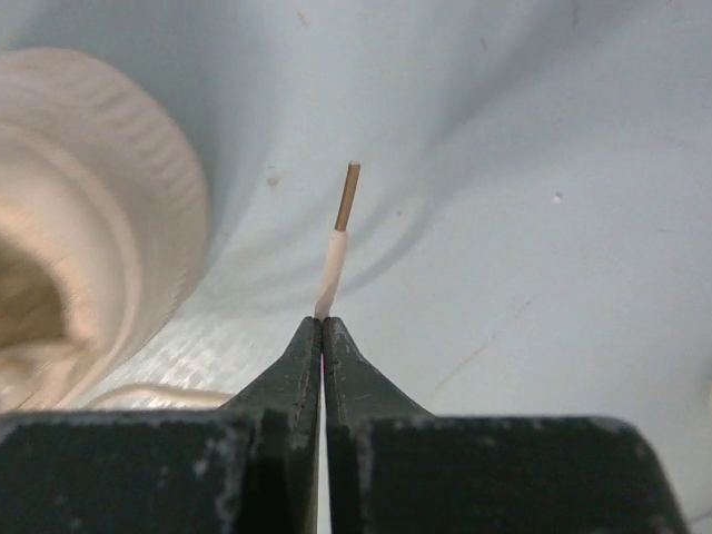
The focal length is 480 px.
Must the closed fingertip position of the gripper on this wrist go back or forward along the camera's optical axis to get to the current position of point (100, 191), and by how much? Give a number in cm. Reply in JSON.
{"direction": "back", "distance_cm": 2.8}

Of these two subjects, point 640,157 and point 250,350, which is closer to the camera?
point 640,157

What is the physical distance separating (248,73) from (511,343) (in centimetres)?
14.7

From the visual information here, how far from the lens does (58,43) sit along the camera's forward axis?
147 mm

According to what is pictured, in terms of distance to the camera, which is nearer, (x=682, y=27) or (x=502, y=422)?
(x=502, y=422)

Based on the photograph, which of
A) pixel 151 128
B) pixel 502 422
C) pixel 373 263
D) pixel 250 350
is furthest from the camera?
pixel 250 350

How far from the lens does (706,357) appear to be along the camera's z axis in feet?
0.681

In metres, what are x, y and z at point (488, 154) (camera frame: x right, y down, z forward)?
(0.045, -0.038, 0.165)

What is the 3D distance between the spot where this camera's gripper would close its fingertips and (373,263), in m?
0.046

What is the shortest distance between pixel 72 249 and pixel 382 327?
0.120m

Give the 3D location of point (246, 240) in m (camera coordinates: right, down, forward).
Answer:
(-0.042, -0.010, 0.183)

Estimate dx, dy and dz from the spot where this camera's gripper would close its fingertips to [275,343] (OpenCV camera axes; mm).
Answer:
(-24, 15, 59)

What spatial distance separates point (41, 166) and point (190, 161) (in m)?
0.044

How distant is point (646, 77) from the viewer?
0.153 m

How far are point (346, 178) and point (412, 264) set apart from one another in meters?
0.044

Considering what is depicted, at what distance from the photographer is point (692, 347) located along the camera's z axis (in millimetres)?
205

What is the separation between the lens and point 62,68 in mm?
126

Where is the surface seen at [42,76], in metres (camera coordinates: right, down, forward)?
(-0.083, -0.051, 0.121)

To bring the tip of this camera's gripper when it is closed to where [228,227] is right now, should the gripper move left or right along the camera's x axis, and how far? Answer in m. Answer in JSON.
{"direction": "left", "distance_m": 0.038}

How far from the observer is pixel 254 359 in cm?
21.3

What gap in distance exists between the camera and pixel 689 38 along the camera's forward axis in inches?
5.79

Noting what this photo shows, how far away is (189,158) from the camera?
0.149m

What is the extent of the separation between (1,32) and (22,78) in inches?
1.80

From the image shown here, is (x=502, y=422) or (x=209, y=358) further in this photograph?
(x=209, y=358)

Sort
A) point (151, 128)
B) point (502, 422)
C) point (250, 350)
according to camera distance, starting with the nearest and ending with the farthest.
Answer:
point (502, 422) → point (151, 128) → point (250, 350)

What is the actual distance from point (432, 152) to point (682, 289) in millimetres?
113

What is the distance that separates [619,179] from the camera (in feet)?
0.555
